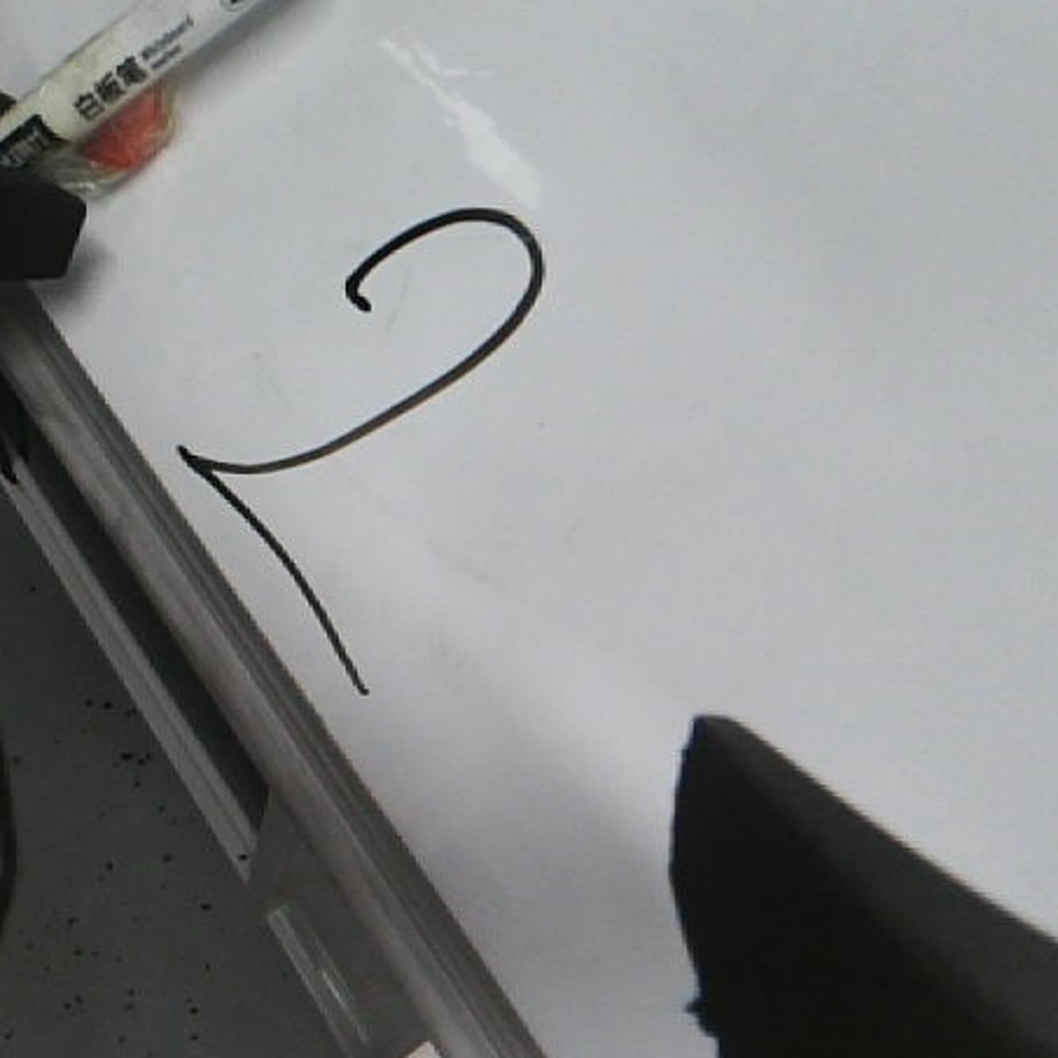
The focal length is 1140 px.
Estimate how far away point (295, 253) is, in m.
0.264
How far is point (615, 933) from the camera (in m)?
0.223
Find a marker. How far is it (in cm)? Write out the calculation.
Position in the image: (110, 71)
Edge pixels: (117, 21), (161, 79)
Span in pixels = sqrt((161 - 117)**2 + (79 - 21)**2) = 73 px
Physical span ~ 1.8 cm
Distance from the camera = focal length * physical span / span in pixels = 1140 * 1.8 / 73 = 28.1 cm
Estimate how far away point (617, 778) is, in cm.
22.3
